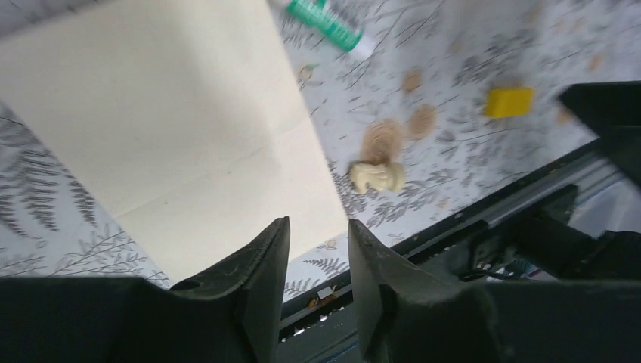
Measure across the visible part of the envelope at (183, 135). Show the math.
Actual span ≈ 13.4 cm
Edges: (74, 175), (299, 94)
Apparent span = √((299 − 74)² + (175 − 94)²) = 239 px
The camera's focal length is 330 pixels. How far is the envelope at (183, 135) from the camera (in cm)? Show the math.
Depth = focal length × actual span / apparent span = 330 × 13.4 / 239 = 18.5 cm
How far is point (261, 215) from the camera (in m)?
0.23
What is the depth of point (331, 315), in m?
0.31
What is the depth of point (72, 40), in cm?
14.9
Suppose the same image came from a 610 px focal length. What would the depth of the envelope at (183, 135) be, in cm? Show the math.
Depth = focal length × actual span / apparent span = 610 × 13.4 / 239 = 34.2 cm
